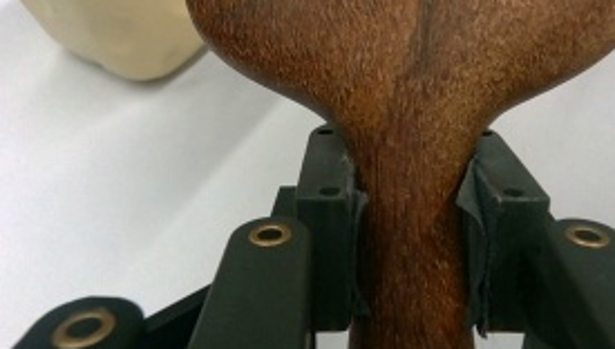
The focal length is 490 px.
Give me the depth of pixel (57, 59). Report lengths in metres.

0.264 m

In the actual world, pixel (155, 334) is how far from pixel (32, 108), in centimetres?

21.6 cm

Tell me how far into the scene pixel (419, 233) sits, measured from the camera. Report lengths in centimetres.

7.6 cm

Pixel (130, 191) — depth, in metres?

0.212 m

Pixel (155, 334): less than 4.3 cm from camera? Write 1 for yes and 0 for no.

0

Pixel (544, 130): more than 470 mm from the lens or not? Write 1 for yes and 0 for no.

0

